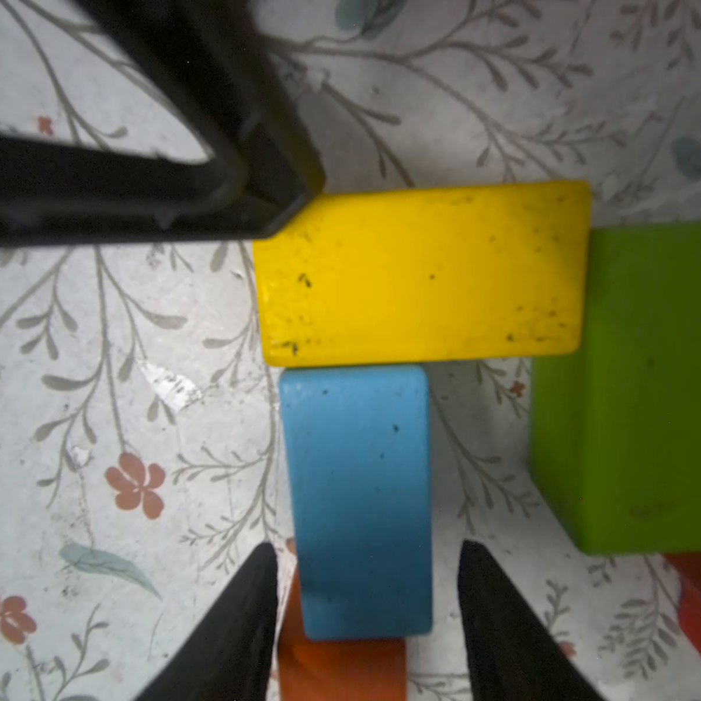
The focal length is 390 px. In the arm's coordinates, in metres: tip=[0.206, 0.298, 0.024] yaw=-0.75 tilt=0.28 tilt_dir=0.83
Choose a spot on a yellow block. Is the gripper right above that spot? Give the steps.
Yellow block: at (422, 273)
Spot straight below the gripper: (376, 567)
Offset right in the image ≈ 0.007 m
Offset up in the image ≈ 0.066 m
Image right, in the arm's axes = (cos(yaw), sin(yaw)) = (cos(-0.75), sin(-0.75)) = (0.732, -0.682)
Image up, in the arm's axes = (-sin(yaw), cos(yaw)) = (0.682, 0.732)
Move = offset right × image right + offset up × image up = 0.007 × (0.732, -0.682) + 0.066 × (0.682, 0.732) = (0.050, 0.044) m
Goal = tip + move = (0.206, 0.298) + (0.050, 0.044) = (0.256, 0.342) m
Length of the move = √(0.050² + 0.044²) = 0.067 m
Lined up (within 0.02 m)? 0.067 ≥ 0.02, so no
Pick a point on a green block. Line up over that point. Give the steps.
Green block: at (649, 389)
Spot straight below the gripper: (376, 567)
Offset right in the image ≈ 0.049 m
Offset up in the image ≈ 0.047 m
Image right, in the arm's axes = (cos(yaw), sin(yaw)) = (cos(-0.75), sin(-0.75)) = (0.732, -0.682)
Image up, in the arm's axes = (-sin(yaw), cos(yaw)) = (0.682, 0.732)
Move = offset right × image right + offset up × image up = 0.049 × (0.732, -0.682) + 0.047 × (0.682, 0.732) = (0.068, 0.001) m
Goal = tip + move = (0.206, 0.298) + (0.068, 0.001) = (0.274, 0.299) m
Length of the move = √(0.068² + 0.001²) = 0.068 m
Lined up before moving (within 0.02 m)? 0.068 ≥ 0.02, so no
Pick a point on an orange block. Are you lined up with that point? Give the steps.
Orange block: at (340, 670)
Spot straight below the gripper: (376, 567)
Offset right in the image ≈ -0.007 m
Offset up in the image ≈ -0.015 m
Image right, in the arm's axes = (cos(yaw), sin(yaw)) = (cos(-0.75), sin(-0.75)) = (0.732, -0.682)
Image up, in the arm's axes = (-sin(yaw), cos(yaw)) = (0.682, 0.732)
Move = offset right × image right + offset up × image up = -0.007 × (0.732, -0.682) + (-0.015) × (0.682, 0.732) = (-0.015, -0.006) m
Goal = tip + move = (0.206, 0.298) + (-0.015, -0.006) = (0.191, 0.292) m
Length of the move = √((-0.015)² + (-0.006)²) = 0.016 m
Lined up (within 0.02 m)? 0.016 < 0.02, so yes
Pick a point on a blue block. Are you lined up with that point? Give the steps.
Blue block: at (354, 486)
Spot straight below the gripper: (376, 567)
Offset right in the image ≈ -0.004 m
Offset up in the image ≈ 0.028 m
Image right, in the arm's axes = (cos(yaw), sin(yaw)) = (cos(-0.75), sin(-0.75)) = (0.732, -0.682)
Image up, in the arm's axes = (-sin(yaw), cos(yaw)) = (0.682, 0.732)
Move = offset right × image right + offset up × image up = -0.004 × (0.732, -0.682) + 0.028 × (0.682, 0.732) = (0.016, 0.023) m
Goal = tip + move = (0.206, 0.298) + (0.016, 0.023) = (0.222, 0.321) m
Length of the move = √(0.016² + 0.023²) = 0.028 m
Lined up (within 0.02 m)? 0.028 ≥ 0.02, so no
